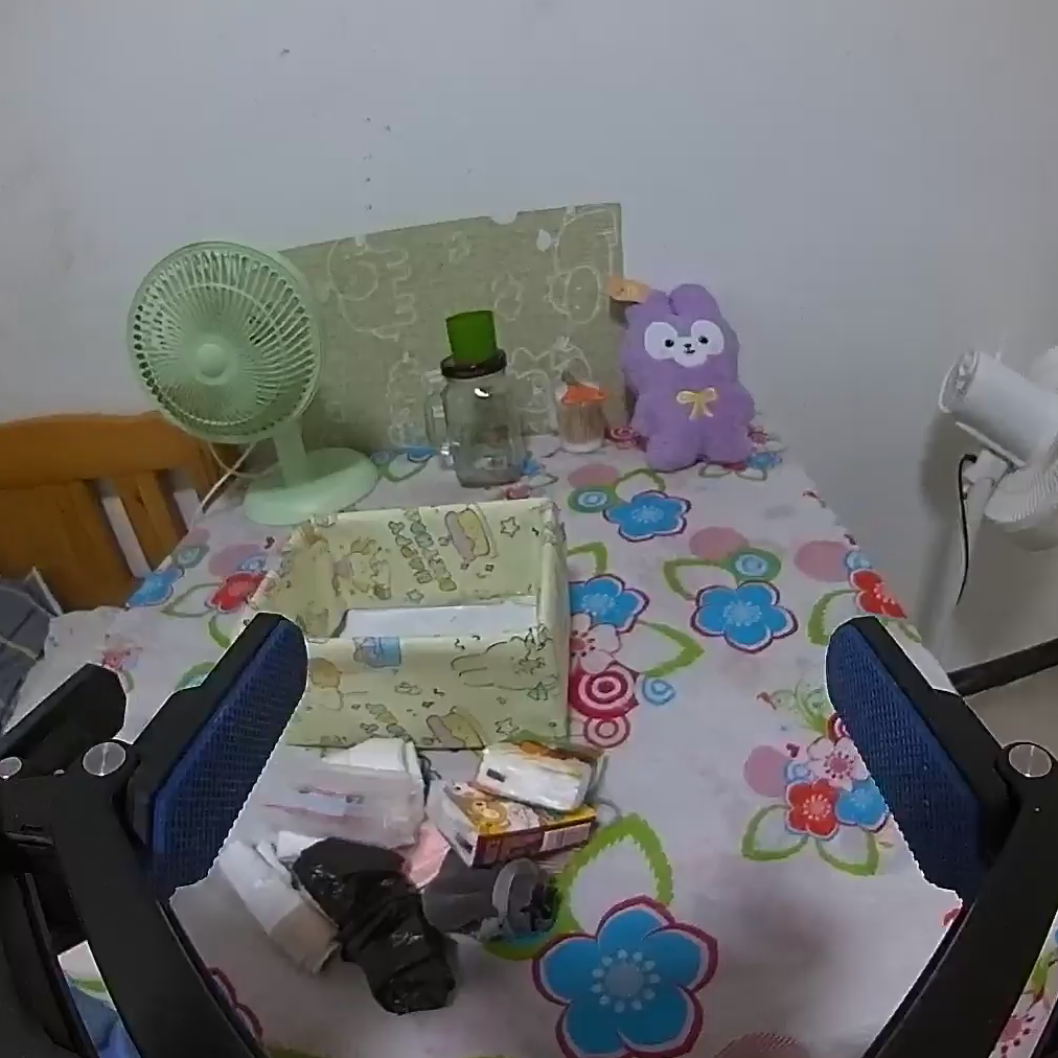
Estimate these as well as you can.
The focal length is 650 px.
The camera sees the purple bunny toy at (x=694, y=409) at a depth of 67.4 centimeters.
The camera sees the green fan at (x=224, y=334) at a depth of 54.3 centimeters.
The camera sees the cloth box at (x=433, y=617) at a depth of 47.5 centimeters.
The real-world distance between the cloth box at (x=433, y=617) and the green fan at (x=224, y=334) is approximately 33.0 centimeters.
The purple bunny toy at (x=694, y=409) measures 11.8 centimeters across.
